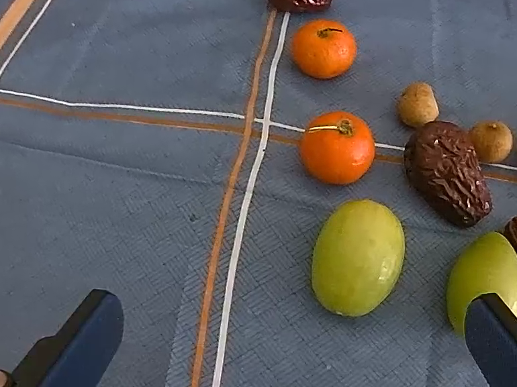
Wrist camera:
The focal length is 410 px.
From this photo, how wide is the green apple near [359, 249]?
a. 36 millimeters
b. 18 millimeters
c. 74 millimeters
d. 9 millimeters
a.
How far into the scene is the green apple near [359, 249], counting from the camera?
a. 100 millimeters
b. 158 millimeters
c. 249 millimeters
b.
